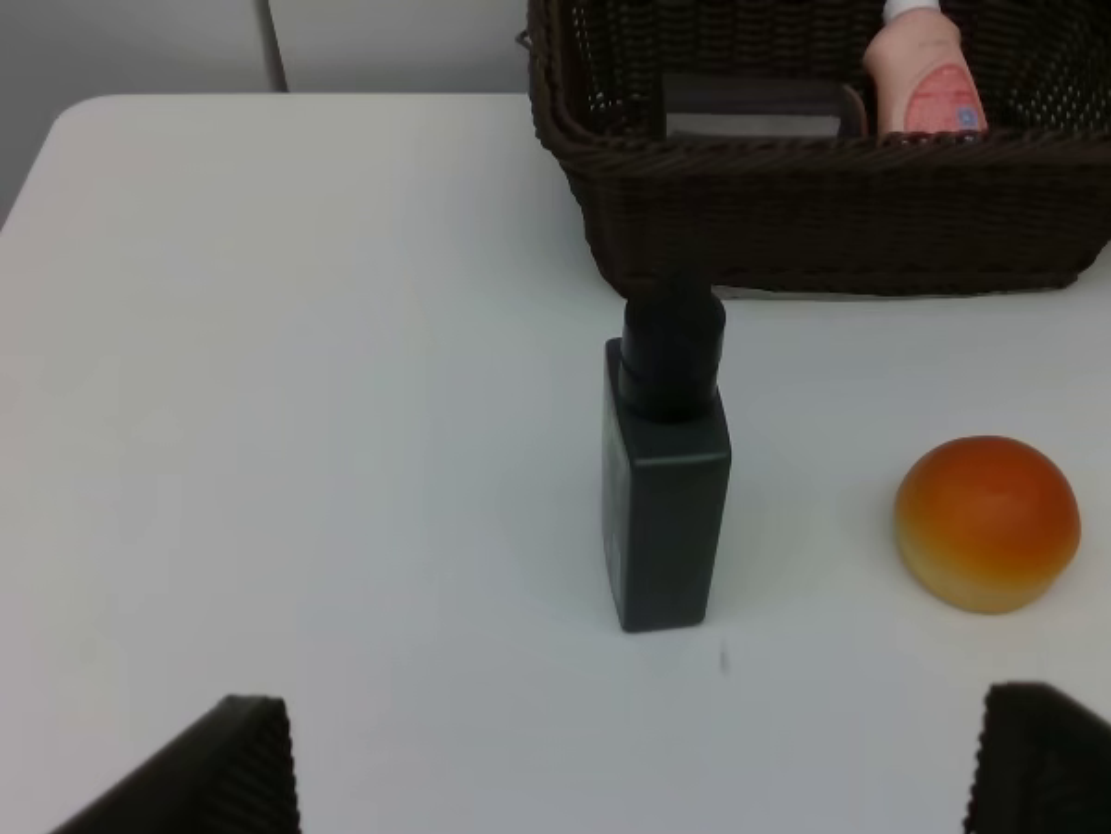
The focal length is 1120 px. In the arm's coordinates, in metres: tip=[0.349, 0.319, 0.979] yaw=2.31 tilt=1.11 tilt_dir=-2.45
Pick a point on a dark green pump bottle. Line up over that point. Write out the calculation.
Dark green pump bottle: pixel (669, 482)
Going straight down, the gripper lands: below the picture
Offset right in the picture ~ 0.034 m
Offset up in the picture ~ 0.167 m
Picture right, in the arm's axes = (cos(yaw), sin(yaw)) = (cos(2.31), sin(2.31)) = (-0.674, 0.739)
Picture up, in the arm's axes = (-sin(yaw), cos(yaw)) = (-0.739, -0.674)
Move = offset right * picture right + offset up * picture up = 0.034 * (-0.674, 0.739) + 0.167 * (-0.739, -0.674) = (-0.146, -0.087) m
Goal = tip + move = (0.349, 0.319) + (-0.146, -0.087) = (0.203, 0.232) m
Distance to move = sqrt((-0.146)**2 + (-0.087)**2) = 0.170 m
Already lined up (within 0.02 m)? 0.170 >= 0.02, so no
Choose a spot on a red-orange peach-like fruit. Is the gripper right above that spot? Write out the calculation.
Red-orange peach-like fruit: pixel (987, 521)
Going straight down, the gripper lands: below the picture
Offset right in the picture ~ 0.160 m
Offset up in the picture ~ 0.190 m
Picture right, in the arm's axes = (cos(yaw), sin(yaw)) = (cos(2.31), sin(2.31)) = (-0.674, 0.739)
Picture up, in the arm's axes = (-sin(yaw), cos(yaw)) = (-0.739, -0.674)
Move = offset right * picture right + offset up * picture up = 0.160 * (-0.674, 0.739) + 0.190 * (-0.739, -0.674) = (-0.248, -0.010) m
Goal = tip + move = (0.349, 0.319) + (-0.248, -0.010) = (0.101, 0.309) m
Distance to move = sqrt((-0.248)**2 + (-0.010)**2) = 0.248 m
Lined up (within 0.02 m)? 0.248 >= 0.02, so no
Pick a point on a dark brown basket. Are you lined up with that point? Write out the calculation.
Dark brown basket: pixel (832, 225)
Going straight down, the gripper lands: below the picture
Offset right in the picture ~ 0.119 m
Offset up in the picture ~ 0.338 m
Picture right, in the arm's axes = (cos(yaw), sin(yaw)) = (cos(2.31), sin(2.31)) = (-0.674, 0.739)
Picture up, in the arm's axes = (-sin(yaw), cos(yaw)) = (-0.739, -0.674)
Move = offset right * picture right + offset up * picture up = 0.119 * (-0.674, 0.739) + 0.338 * (-0.739, -0.674) = (-0.330, -0.140) m
Goal = tip + move = (0.349, 0.319) + (-0.330, -0.140) = (0.019, 0.179) m
Distance to move = sqrt((-0.330)**2 + (-0.140)**2) = 0.358 m
Lined up (within 0.02 m)? 0.358 >= 0.02, so no
